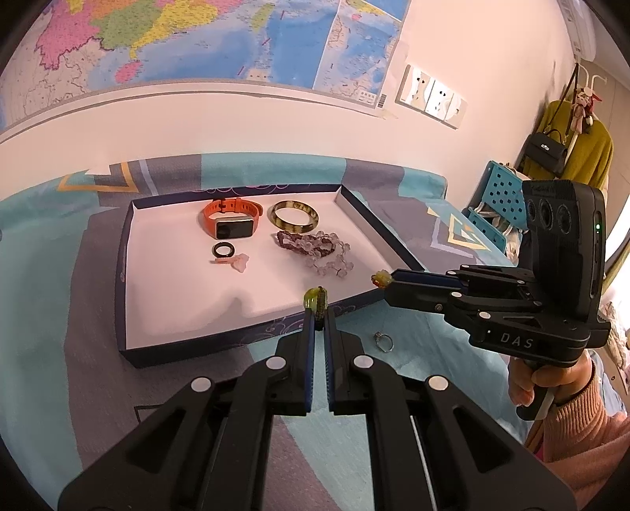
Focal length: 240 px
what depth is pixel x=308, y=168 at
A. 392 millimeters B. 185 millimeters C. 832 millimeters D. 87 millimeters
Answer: A. 392 millimeters
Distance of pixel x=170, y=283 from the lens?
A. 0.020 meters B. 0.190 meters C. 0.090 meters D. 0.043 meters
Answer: B. 0.190 meters
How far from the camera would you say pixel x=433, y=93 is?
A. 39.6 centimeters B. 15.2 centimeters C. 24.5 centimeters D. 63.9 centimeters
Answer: A. 39.6 centimeters
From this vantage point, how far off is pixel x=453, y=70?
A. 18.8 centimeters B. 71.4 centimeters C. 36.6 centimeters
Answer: C. 36.6 centimeters
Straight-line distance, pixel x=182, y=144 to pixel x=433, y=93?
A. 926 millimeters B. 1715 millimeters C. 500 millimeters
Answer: C. 500 millimeters
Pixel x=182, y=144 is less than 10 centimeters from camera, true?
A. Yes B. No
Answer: B. No
